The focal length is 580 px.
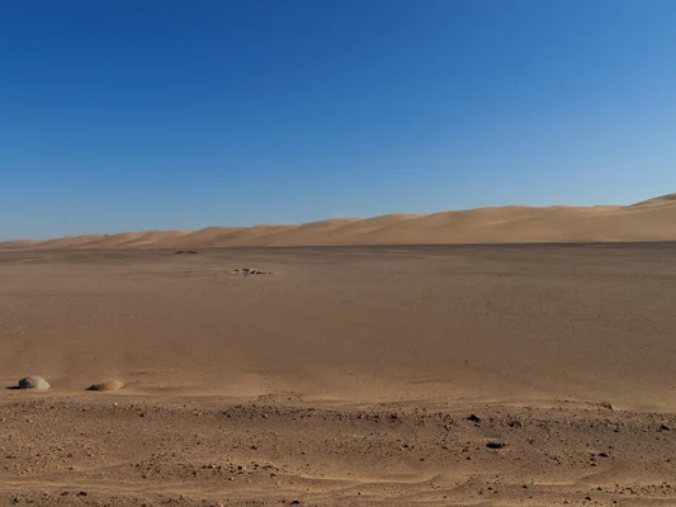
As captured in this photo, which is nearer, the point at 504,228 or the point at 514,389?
the point at 514,389

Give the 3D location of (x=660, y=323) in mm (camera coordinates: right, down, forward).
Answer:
(6107, 1336, 11222)

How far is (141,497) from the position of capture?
400cm

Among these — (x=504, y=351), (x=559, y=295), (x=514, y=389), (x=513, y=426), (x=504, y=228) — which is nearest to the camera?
(x=513, y=426)

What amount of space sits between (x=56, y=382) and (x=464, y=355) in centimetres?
612

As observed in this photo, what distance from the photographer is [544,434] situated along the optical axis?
212 inches

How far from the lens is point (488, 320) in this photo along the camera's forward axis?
40.2 feet

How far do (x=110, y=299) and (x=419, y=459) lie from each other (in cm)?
1383

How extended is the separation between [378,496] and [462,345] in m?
6.31

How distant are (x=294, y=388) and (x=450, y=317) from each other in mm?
5877

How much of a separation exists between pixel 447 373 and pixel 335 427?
10.8 feet

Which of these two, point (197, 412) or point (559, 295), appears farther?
point (559, 295)

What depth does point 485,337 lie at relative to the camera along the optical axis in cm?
1067

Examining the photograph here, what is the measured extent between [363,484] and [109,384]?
180 inches

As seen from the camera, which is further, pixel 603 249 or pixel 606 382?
pixel 603 249

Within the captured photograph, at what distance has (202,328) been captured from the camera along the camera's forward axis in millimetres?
11999

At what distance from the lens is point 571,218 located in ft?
212

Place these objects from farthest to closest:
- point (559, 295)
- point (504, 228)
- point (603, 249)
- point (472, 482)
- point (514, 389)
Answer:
point (504, 228) > point (603, 249) > point (559, 295) > point (514, 389) > point (472, 482)

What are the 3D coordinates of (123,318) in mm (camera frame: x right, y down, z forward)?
(-4916, 1499, 13315)

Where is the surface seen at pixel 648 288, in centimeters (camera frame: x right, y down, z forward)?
(826, 93, 1572)

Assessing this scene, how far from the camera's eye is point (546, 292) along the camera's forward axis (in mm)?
15846

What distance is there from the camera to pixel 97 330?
1196 centimetres

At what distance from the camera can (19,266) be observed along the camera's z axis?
34.4m
